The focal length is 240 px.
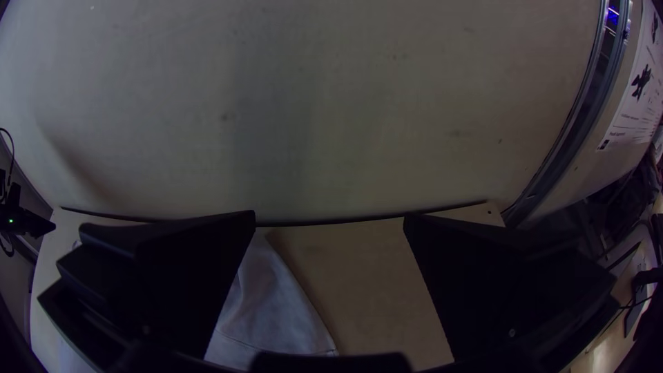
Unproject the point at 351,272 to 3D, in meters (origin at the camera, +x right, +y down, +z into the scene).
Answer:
(0.028, 0.151, 0.286)

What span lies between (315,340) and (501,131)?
352 millimetres

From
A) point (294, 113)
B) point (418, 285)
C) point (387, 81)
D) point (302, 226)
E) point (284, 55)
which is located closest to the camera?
point (284, 55)

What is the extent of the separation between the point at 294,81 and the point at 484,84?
197mm

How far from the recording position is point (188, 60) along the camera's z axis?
179mm

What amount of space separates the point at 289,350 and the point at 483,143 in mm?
359

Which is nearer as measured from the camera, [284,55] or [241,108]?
[284,55]

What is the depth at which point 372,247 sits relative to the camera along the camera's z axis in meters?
0.309

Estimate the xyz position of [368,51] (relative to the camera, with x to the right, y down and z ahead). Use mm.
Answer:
(32, -90, 186)

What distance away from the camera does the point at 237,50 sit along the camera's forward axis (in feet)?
0.588

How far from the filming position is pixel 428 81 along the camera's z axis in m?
0.207

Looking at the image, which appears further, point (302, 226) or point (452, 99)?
point (302, 226)

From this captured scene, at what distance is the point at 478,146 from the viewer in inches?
10.52

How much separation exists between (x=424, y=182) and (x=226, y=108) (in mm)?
264

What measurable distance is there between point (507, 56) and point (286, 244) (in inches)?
14.43

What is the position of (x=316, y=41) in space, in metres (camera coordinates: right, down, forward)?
(-0.011, -0.096, 0.179)

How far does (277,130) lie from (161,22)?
165mm

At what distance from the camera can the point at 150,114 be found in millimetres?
213

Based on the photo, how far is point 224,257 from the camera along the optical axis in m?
0.076

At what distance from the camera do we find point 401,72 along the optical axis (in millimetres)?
200

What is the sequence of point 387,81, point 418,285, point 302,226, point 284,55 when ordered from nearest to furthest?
point 284,55 → point 387,81 → point 418,285 → point 302,226

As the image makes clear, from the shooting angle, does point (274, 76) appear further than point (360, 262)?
No

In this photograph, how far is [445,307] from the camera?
0.220 ft
